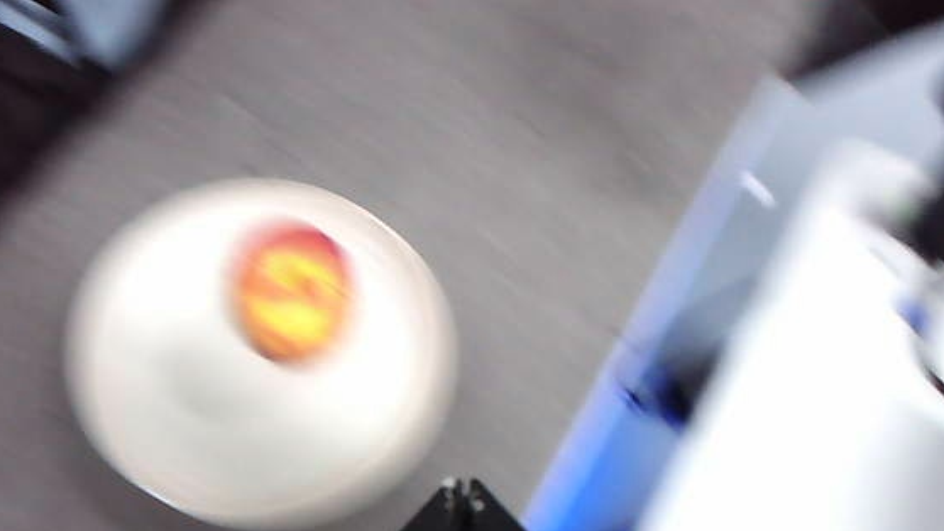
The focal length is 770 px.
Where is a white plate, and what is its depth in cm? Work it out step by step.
Pixel: (261, 354)
Edges: (66, 353), (455, 353)
Apparent span = 455 - 66 = 389 px
Actual span ~ 22.9 cm
Depth = focal length * actual span / apparent span = 770 * 22.9 / 389 = 45.3 cm
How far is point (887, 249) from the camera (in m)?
0.497
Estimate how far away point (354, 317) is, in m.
0.463
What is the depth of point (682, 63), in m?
0.557
